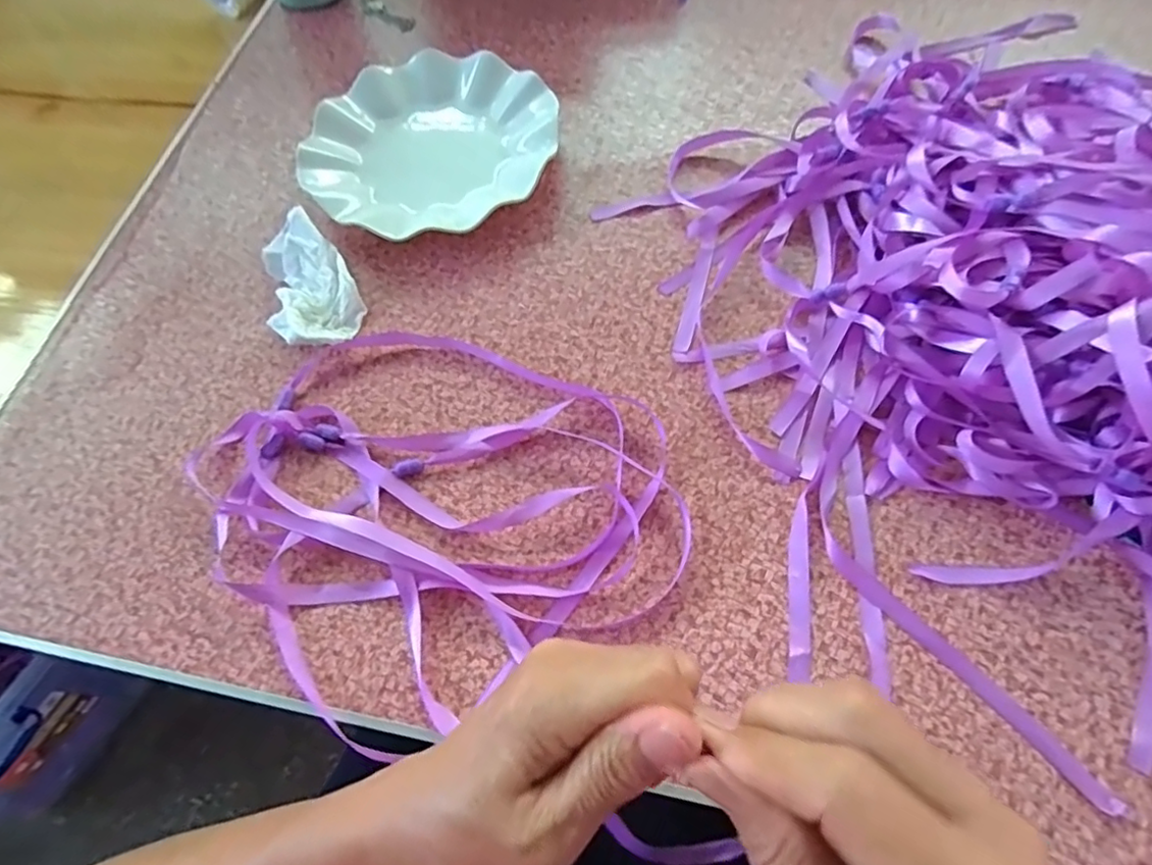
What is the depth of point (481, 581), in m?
0.33
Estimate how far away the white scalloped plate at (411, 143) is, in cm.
46.1
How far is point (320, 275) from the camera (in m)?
0.39
